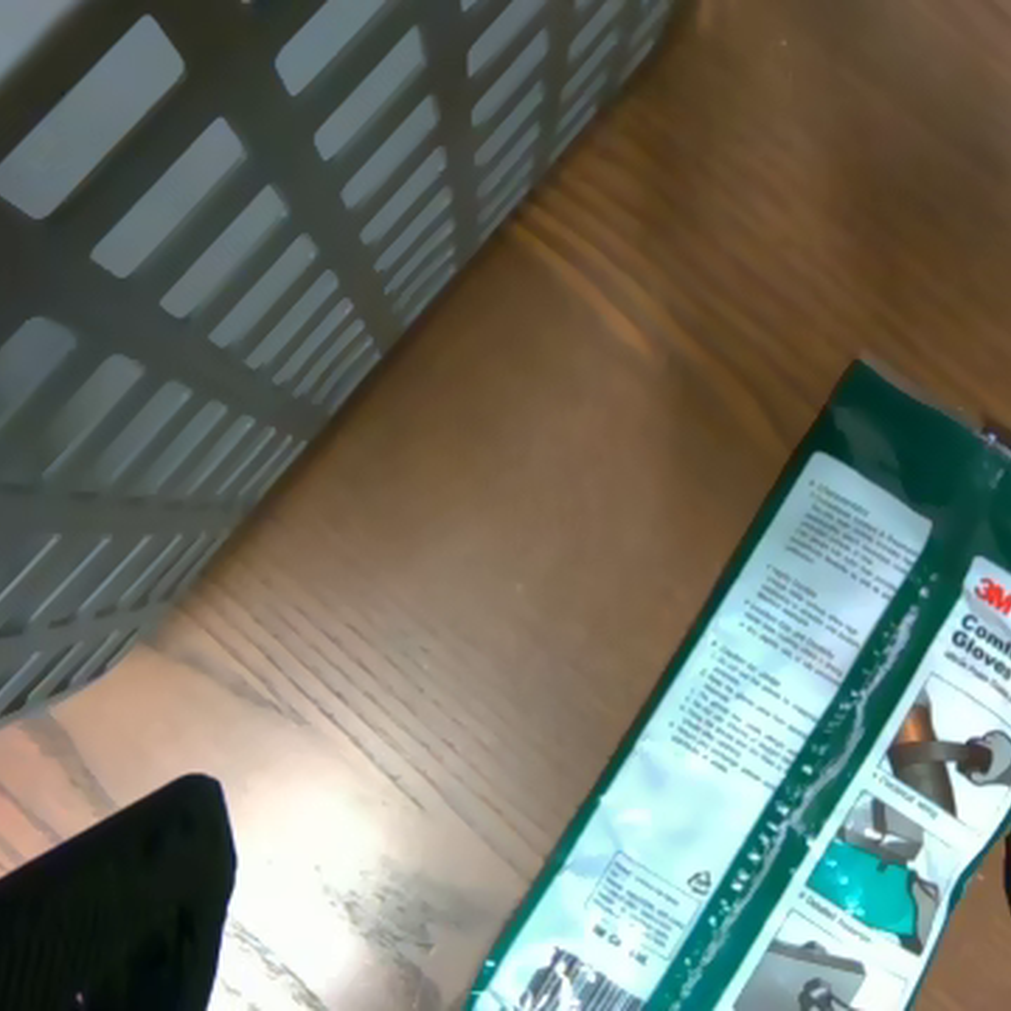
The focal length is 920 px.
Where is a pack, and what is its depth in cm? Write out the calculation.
Position in the image: (784, 829)
Edges: (664, 676), (977, 865)
Span in pixels = √((977 - 664)² + (865 - 676)²) = 366 px
Physical span ≈ 13.1 cm
Distance from the camera = focal length × physical span / span in pixels = 920 × 13.1 / 366 = 32.9 cm
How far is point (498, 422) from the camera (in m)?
0.341
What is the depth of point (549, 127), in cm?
26.5
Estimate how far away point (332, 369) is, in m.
0.256
